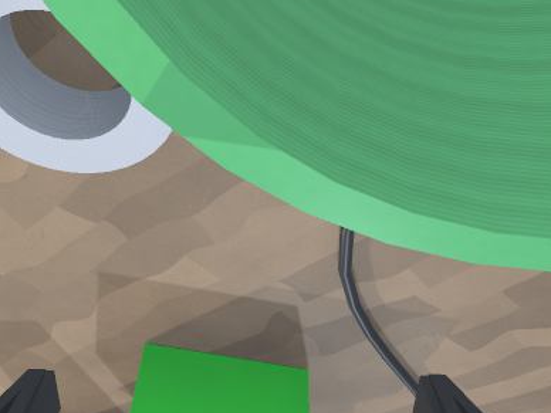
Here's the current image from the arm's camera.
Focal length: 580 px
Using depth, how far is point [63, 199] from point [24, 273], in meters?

approx. 0.045 metres

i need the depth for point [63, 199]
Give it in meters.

approx. 0.172 metres

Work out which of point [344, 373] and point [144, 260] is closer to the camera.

point [144, 260]

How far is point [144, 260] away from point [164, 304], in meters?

approx. 0.026 metres

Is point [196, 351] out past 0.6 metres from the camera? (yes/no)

no

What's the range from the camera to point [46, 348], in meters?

approx. 0.237 metres

